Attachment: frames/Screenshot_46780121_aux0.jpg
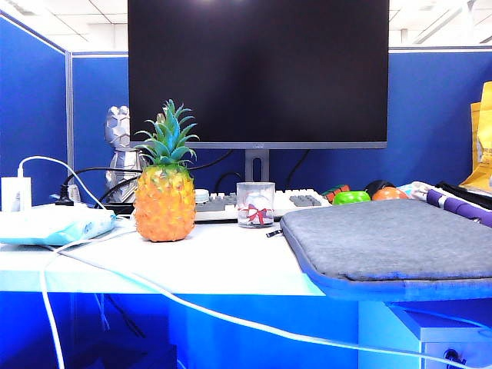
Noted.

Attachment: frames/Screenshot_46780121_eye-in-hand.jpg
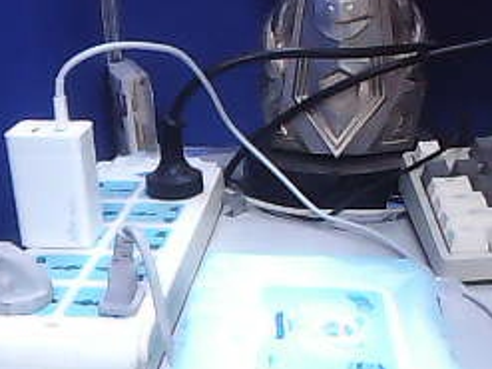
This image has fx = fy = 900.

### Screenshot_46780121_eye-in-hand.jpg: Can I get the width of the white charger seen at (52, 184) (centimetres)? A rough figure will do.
Just about 5 cm.

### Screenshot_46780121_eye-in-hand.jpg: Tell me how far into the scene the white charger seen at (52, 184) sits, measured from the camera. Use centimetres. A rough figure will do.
I'd estimate 52 cm.

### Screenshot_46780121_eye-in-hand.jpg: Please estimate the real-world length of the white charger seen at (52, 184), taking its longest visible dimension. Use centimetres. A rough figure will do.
I make the white charger seen at (52, 184) about 7 cm.

